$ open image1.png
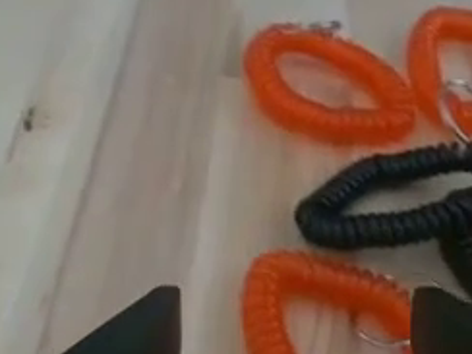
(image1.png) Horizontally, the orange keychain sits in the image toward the right.
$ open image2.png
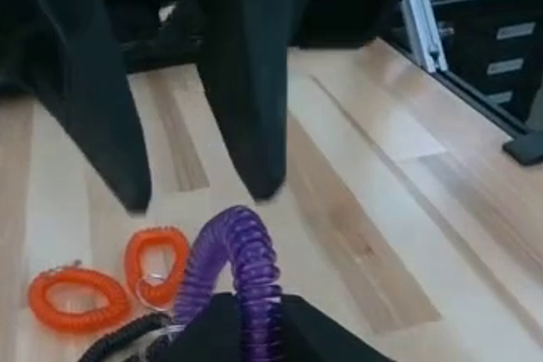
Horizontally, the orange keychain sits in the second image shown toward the left.
